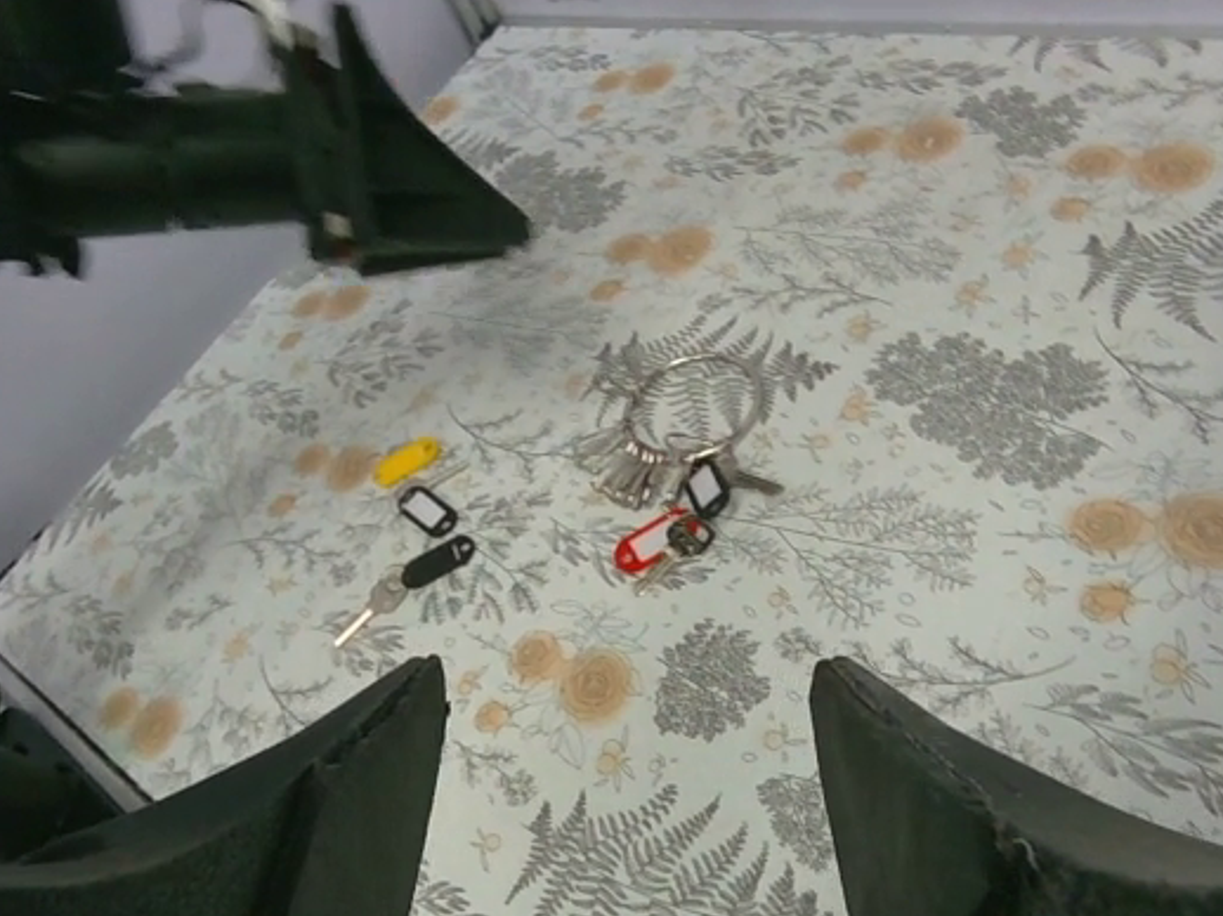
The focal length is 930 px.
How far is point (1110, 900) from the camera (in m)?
0.058
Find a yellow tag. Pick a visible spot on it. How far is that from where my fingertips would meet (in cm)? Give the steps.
Where the fingertips would meet: pixel (629, 676), depth: about 14.9 cm
Yellow tag: pixel (407, 461), depth: about 59.5 cm
Forward = object depth - fingertip depth = 59.5 - 14.9 = 44.6 cm
Right of the fingertips: about -14.5 cm
Down from the fingertips: about -8.2 cm
Straight-line distance = sqrt(forward^2 + right^2 + down^2) = sqrt(44.6^2 + (-14.5)^2 + (-8.2)^2) = 47.6 cm
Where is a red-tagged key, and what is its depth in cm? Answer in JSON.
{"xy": [650, 546], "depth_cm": 49.4}
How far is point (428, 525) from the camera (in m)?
0.560
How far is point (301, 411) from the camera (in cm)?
67.1
